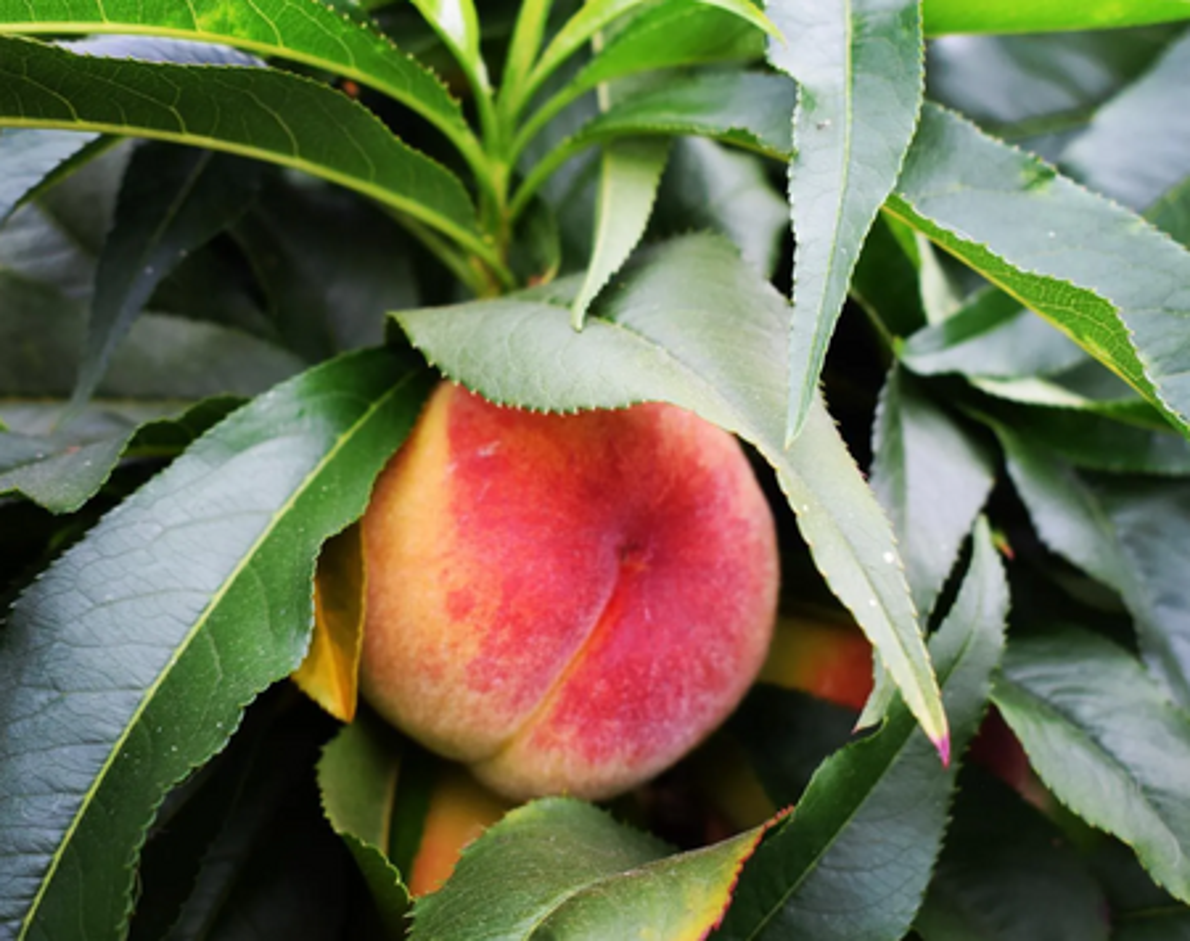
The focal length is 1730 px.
How wide is the peach @ x=567, y=590 from the gripper's point of view? Use cm. A rough figure will do. Digits only.
7
Quick one: depth of the yellowing leaf @ x=337, y=627? Use cm. A rough figure will do. Digits only.
27
What is the depth value of the peach @ x=567, y=590? Use cm. A rough figure will do. Digits only.
28
